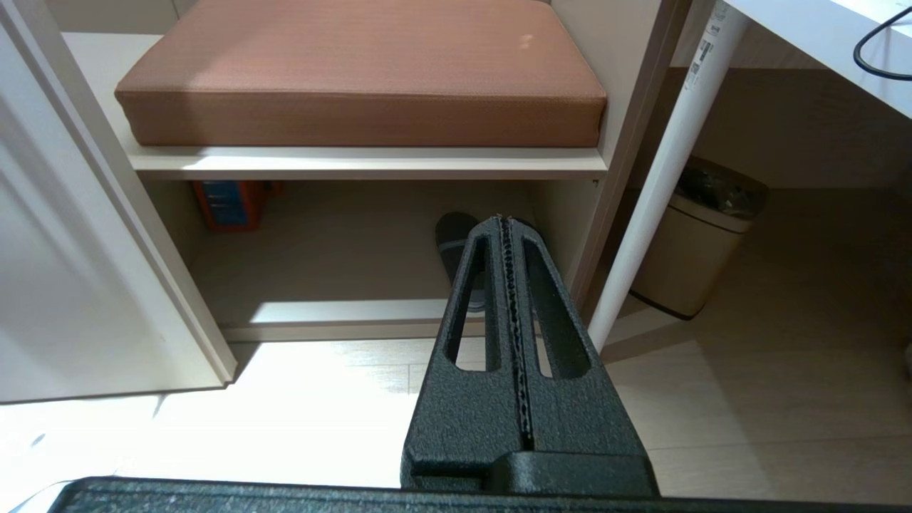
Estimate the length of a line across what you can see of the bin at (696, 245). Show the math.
Actual size: about 32.6 cm
Edge pixels: (667, 312), (731, 170)
Size in the image = sqrt((731 - 667)^2 + (312 - 170)^2) = 156 px
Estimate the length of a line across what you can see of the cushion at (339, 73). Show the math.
Actual size: about 66.5 cm
Edge pixels: (128, 73), (592, 73)
Size in the image = 592 - 128 = 464 px
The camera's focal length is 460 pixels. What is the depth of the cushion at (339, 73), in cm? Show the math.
Depth = focal length * actual size / size in the image = 460 * 66.5 / 464 = 65.9 cm
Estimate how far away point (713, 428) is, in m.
0.840
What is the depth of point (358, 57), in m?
0.692
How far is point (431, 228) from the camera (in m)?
1.087
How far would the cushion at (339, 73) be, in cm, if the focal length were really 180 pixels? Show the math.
Depth = focal length * actual size / size in the image = 180 * 66.5 / 464 = 25.8 cm
